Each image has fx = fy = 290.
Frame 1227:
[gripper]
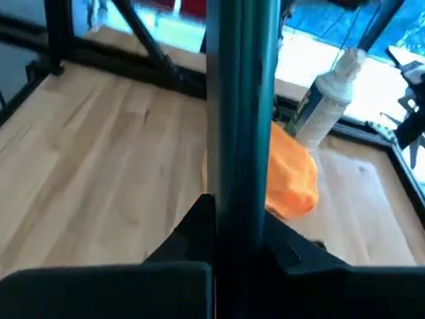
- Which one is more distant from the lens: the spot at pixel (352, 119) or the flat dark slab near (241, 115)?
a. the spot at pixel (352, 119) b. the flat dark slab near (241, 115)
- a.
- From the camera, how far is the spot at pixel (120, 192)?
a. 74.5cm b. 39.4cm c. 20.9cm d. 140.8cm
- b.
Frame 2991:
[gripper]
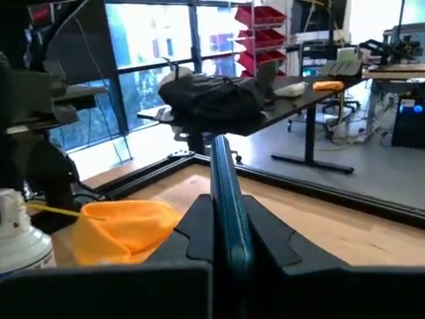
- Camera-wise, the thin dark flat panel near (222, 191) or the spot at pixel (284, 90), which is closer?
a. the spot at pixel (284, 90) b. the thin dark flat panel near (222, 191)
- b.
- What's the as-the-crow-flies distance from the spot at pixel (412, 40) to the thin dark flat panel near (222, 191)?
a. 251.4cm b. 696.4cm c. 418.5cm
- c.
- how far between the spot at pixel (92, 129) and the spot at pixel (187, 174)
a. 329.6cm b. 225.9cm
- a.
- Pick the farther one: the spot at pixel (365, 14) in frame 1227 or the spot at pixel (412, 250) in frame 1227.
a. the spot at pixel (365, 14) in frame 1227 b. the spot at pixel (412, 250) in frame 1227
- a.
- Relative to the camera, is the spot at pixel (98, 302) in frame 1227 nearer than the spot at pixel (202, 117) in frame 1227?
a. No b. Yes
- b.
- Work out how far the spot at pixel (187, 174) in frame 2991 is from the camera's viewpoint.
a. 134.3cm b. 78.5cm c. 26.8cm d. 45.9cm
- b.
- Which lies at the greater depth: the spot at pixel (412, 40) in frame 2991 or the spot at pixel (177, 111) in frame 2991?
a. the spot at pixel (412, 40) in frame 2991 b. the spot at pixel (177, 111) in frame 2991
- a.
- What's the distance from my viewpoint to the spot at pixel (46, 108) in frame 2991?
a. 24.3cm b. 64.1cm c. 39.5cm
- a.
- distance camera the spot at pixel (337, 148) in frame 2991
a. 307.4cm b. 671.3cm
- a.
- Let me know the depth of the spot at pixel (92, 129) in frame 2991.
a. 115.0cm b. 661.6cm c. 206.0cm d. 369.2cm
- d.
